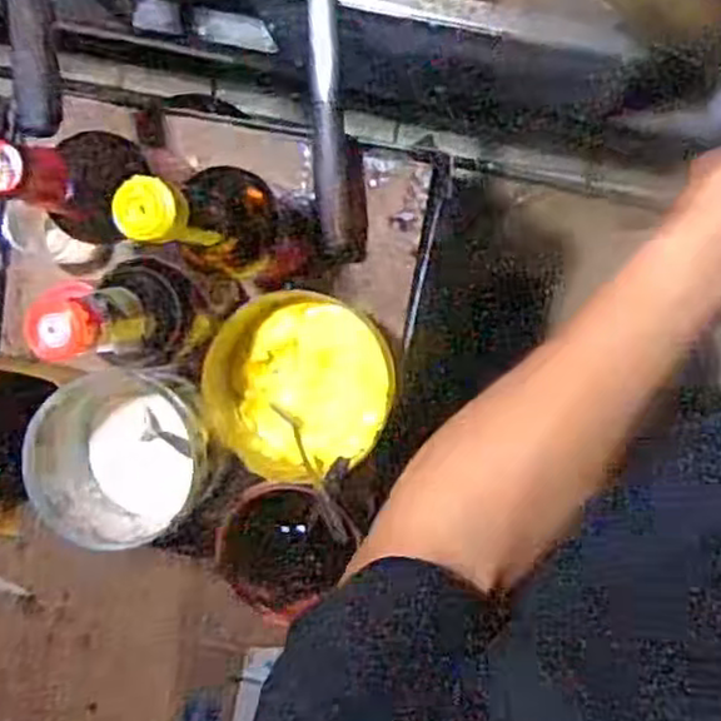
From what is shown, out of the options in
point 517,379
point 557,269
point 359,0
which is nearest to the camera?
point 517,379

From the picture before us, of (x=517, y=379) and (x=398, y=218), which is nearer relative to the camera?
(x=517, y=379)

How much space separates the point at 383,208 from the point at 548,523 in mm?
332

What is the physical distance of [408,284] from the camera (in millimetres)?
704

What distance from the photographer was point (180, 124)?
0.715 metres

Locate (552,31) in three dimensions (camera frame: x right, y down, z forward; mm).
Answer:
(143, -244, 658)

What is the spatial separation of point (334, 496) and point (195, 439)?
0.350 ft

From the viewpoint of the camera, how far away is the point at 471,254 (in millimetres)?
707

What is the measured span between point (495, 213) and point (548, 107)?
0.300ft

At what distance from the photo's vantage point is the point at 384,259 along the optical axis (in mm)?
707

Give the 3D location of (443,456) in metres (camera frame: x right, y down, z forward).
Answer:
(0.043, 0.049, 0.456)

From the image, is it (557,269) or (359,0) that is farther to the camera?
(557,269)

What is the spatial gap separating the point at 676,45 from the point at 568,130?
0.325 feet

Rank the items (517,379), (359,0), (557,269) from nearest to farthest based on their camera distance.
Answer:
1. (517,379)
2. (359,0)
3. (557,269)

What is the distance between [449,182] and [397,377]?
0.158 metres

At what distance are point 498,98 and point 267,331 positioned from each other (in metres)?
0.258

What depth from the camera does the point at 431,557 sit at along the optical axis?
43.3cm

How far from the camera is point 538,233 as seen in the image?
710 millimetres

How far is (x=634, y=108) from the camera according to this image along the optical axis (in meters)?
0.694

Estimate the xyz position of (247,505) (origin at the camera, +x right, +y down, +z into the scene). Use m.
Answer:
(-0.085, 0.109, 0.668)

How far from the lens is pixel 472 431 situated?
458mm

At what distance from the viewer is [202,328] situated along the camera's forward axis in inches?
24.69
